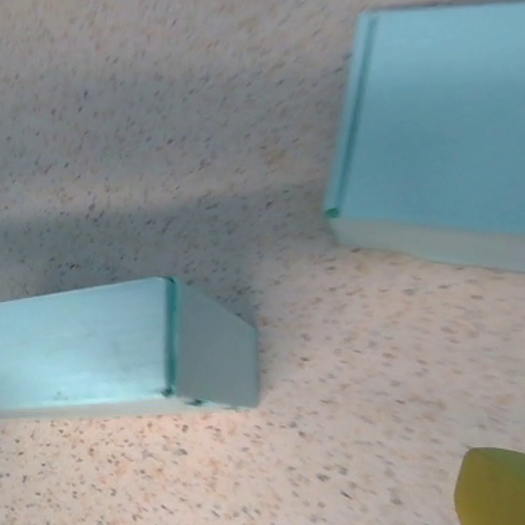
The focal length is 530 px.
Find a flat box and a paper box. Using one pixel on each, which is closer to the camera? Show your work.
Flat box: at (486, 120), depth ~ 21.0 cm
Paper box: at (57, 353), depth ~ 18.8 cm
Depths: 18.8 < 21.0
Closer to the camera: paper box
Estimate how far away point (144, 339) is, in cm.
17.6
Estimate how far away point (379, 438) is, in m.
0.235
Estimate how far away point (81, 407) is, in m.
0.192
